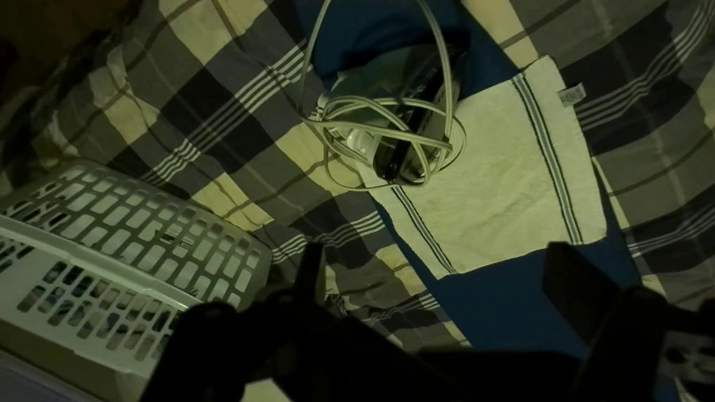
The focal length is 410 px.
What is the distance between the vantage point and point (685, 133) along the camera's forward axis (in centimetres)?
55.2

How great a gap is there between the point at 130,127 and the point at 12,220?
0.239 m

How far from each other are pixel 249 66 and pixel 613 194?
565 millimetres

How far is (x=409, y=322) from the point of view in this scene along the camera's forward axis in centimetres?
94.0

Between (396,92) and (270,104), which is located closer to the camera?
(396,92)

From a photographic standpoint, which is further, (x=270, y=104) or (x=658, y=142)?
(x=270, y=104)

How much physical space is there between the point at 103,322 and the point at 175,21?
502 millimetres

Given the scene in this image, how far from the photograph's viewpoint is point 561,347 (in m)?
0.830

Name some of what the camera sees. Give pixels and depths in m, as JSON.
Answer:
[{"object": "iron", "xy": [408, 111], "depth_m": 0.353}]

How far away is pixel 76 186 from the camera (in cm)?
78.0

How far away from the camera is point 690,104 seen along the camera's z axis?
53.9cm

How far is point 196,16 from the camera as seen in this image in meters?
0.586

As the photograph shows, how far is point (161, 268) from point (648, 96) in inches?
31.49

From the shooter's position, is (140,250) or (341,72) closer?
(341,72)

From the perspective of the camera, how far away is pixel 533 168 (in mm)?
578

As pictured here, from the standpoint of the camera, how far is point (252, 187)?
30.89 inches

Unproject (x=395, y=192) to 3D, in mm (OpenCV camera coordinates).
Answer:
(58, -18, 681)

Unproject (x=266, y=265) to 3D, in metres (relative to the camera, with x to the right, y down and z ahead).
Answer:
(-0.204, 0.134, 0.891)
